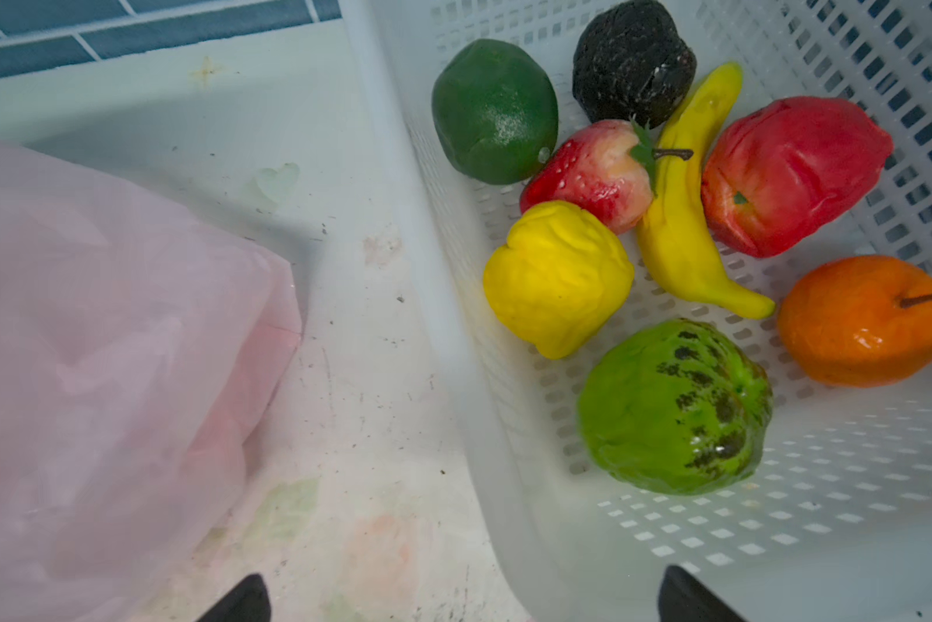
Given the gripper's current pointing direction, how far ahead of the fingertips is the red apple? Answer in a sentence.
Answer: Depth-wise, along the approach, the red apple lies in front of the fingers by 14.0 centimetres.
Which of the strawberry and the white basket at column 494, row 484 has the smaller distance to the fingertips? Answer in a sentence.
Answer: Of the strawberry and the white basket, the fingers are closer to the white basket.
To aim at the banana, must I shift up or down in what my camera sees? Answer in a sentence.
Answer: To aim directly at the banana, the end effector must shift, in its own camera frame, up.
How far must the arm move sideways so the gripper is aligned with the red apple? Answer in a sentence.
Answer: The lateral offset of the red apple from the gripper fingertips is 15.9 centimetres to the right.
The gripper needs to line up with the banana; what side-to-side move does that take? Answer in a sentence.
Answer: The lateral move that lines the hand up with the banana is 12.4 centimetres to the right.
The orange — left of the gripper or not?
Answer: No
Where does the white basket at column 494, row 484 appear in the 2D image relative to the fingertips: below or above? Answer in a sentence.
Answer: The white basket at column 494, row 484 appears above the fingertips in the 2D image.
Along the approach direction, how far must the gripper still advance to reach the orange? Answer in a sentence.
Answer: Looking down the gripper's axis, the fingertips are behind the orange by 10.6 centimetres.
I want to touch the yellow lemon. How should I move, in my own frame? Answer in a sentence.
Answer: In the end effector's own frame, reaching the yellow lemon takes a move of 4.7 centimetres to the right, 4.1 centimetres up and 11.1 centimetres forward.
